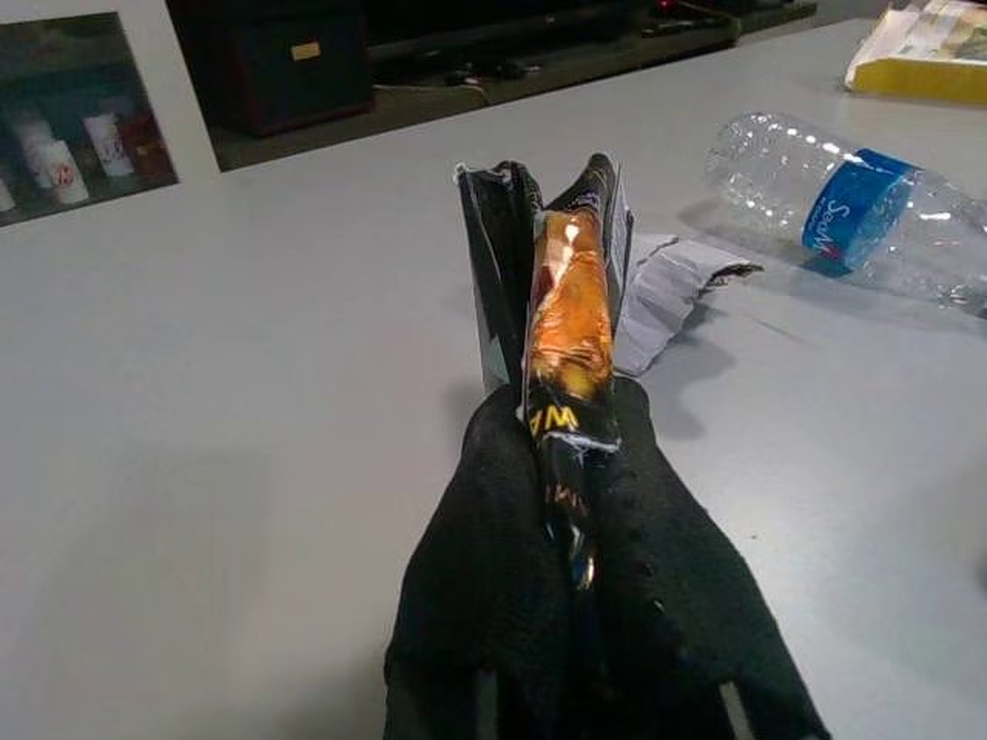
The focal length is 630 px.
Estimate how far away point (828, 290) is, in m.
0.309
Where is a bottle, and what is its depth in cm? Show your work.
Pixel: (865, 218)
Edge pixels: (833, 265), (877, 154)
Span in pixels = sqrt((877 - 833)^2 + (265 - 154)^2) = 119 px
True span: about 5.4 cm
Depth = focal length * true span / span in pixels = 630 * 5.4 / 119 = 28.6 cm
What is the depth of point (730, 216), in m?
0.389
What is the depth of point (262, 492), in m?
0.216
